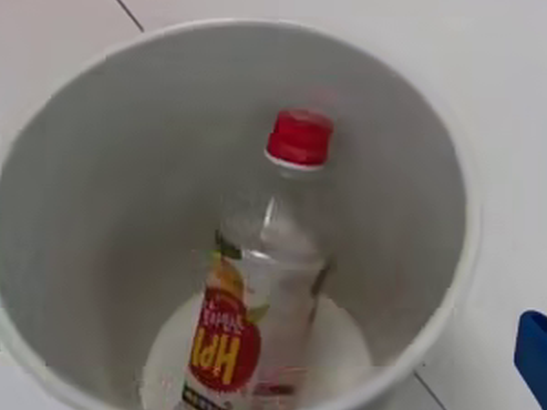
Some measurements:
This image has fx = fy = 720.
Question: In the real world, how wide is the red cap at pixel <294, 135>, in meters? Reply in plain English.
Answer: To fit around the red cap at pixel <294, 135>, the fingers should spread 0.029 meters.

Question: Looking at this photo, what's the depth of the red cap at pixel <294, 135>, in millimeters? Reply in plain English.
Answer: Looking through the camera, the red cap at pixel <294, 135> is about 372 millimeters away.

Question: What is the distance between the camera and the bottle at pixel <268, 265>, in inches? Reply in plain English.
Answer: The distance between the lens and the bottle at pixel <268, 265> is 14.2 inches.

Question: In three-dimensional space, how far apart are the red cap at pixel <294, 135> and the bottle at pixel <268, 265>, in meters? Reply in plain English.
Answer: A straight line from the red cap at pixel <294, 135> to the bottle at pixel <268, 265> would be 0.067 meters long.

